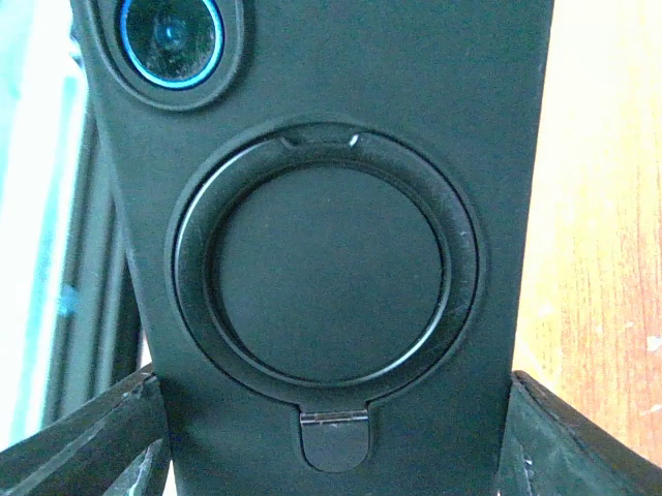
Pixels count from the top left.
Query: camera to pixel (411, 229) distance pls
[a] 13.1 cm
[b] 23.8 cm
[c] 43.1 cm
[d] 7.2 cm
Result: [d]
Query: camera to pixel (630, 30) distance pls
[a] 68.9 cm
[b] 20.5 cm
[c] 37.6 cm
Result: [b]
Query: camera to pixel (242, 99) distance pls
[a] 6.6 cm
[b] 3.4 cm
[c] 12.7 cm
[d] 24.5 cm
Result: [a]
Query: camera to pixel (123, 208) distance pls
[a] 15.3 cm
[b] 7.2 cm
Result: [b]
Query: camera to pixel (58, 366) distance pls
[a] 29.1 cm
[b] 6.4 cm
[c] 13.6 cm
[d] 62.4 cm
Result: [a]
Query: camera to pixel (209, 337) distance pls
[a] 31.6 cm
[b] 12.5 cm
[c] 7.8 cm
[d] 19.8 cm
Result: [c]
